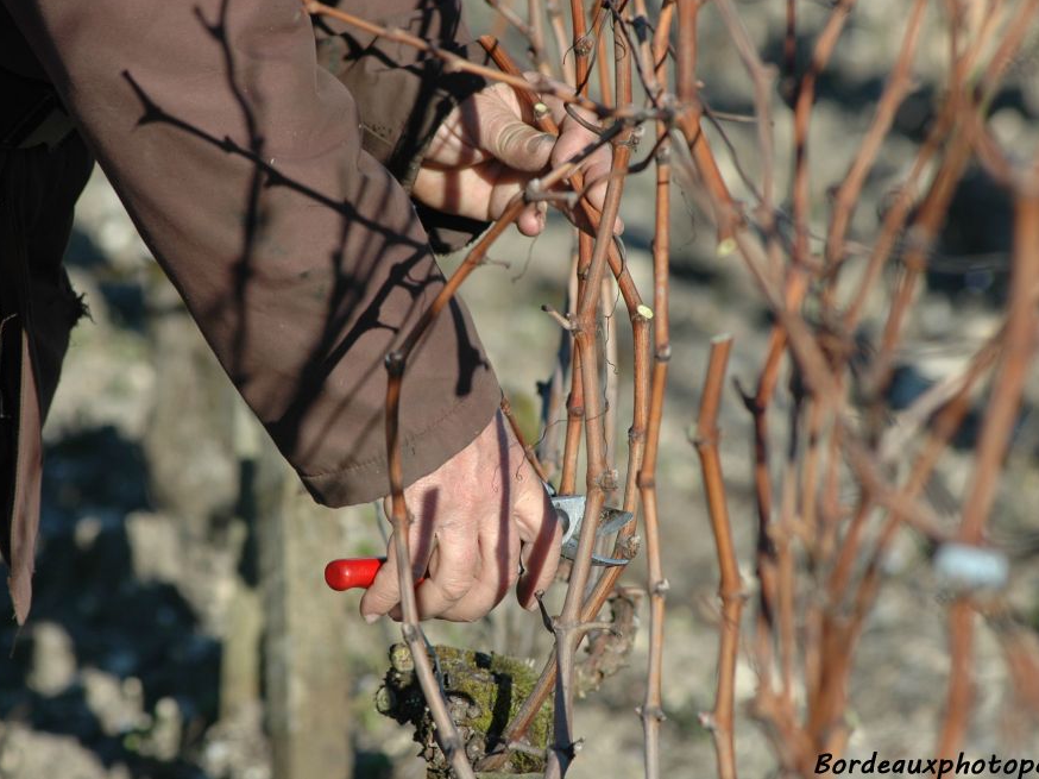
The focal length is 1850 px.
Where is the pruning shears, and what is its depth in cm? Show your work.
Position in the image: (571, 544)
Opposite edges: (325, 578), (631, 517)
Apparent size = √((631 − 325)² + (578 − 517)²) = 312 px
True size ≈ 18.5 cm
Distance = focal length × true size ÷ apparent size = 1850 × 18.5 ÷ 312 = 109.7 cm
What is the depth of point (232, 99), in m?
0.978
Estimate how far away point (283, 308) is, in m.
0.999
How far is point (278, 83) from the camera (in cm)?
98.9
